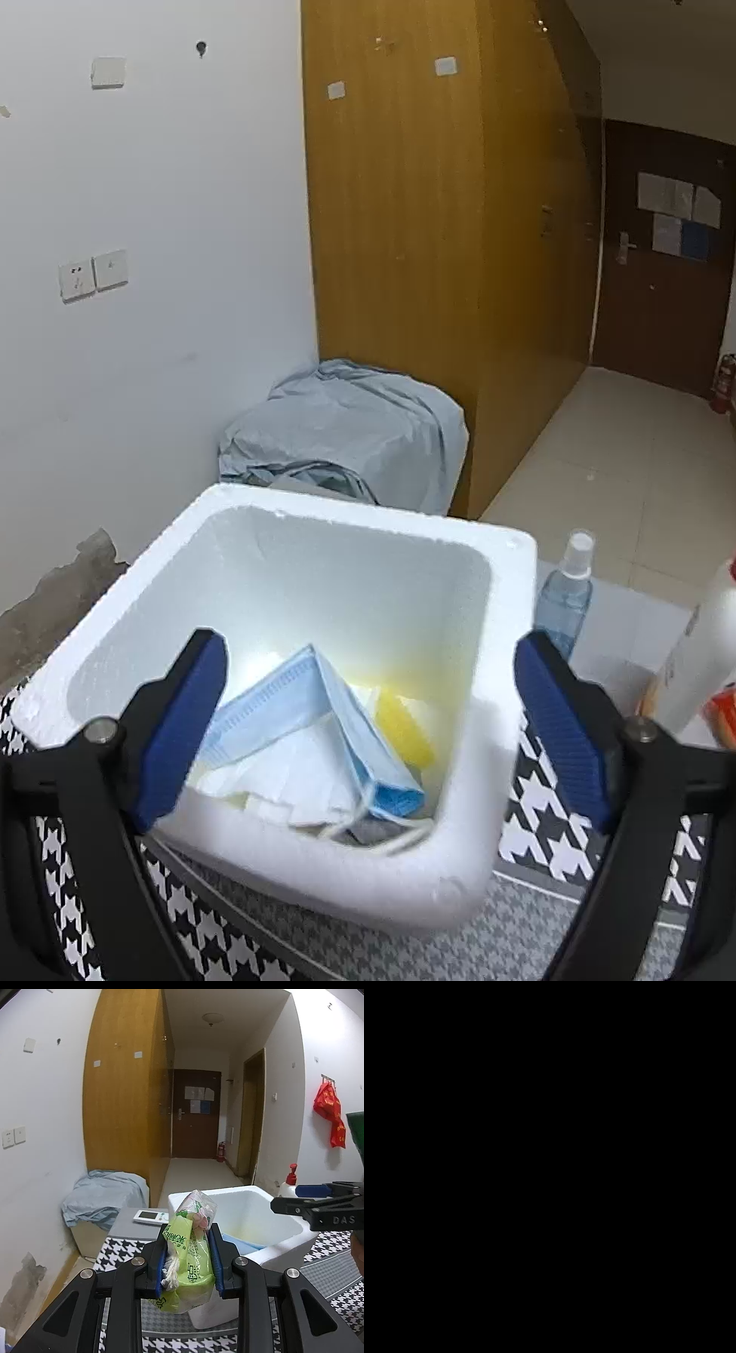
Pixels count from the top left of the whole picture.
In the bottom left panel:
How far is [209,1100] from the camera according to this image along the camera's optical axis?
3578 mm

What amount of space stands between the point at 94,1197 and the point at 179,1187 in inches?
60.10

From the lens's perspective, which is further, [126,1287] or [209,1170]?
[209,1170]

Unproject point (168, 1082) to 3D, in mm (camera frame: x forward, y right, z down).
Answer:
(2684, -239, -1533)

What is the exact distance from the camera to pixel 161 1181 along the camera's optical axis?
231.5 cm

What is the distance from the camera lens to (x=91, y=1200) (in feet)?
3.382

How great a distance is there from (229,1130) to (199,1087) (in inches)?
46.19

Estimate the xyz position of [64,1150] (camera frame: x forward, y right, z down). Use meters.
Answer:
(1.036, -0.858, -0.161)

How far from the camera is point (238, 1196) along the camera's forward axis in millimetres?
301

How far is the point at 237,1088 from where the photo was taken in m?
2.819

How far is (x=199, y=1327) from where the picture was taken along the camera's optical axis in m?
0.171

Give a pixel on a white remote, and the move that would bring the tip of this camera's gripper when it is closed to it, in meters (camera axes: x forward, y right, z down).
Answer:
[150,1217], offset (0.337, -0.095, 0.085)

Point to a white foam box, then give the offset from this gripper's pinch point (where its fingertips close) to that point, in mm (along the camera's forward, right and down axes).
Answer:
(285, 1241), offset (38, 118, 37)

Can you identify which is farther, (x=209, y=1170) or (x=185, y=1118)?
(x=185, y=1118)

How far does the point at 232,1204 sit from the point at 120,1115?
123.5cm

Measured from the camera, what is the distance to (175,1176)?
2.882 metres

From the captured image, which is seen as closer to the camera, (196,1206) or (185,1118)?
(196,1206)

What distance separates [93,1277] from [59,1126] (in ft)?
4.173

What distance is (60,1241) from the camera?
92.5 centimetres
